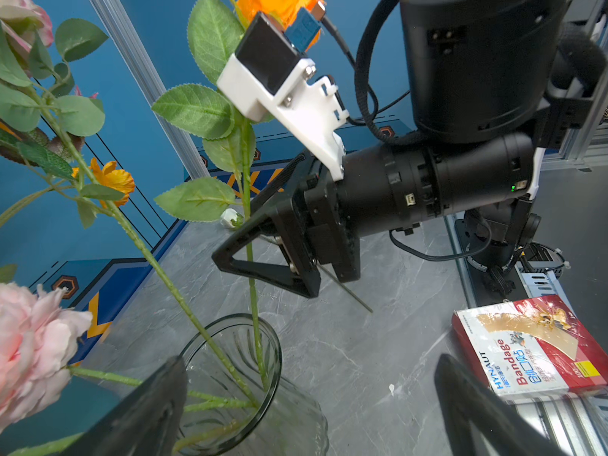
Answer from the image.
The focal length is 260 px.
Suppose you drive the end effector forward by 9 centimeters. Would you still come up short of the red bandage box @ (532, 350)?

yes

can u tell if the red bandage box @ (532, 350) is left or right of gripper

right

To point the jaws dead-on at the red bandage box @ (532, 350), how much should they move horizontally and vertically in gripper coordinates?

right 27.3 centimeters / down 18.2 centimeters

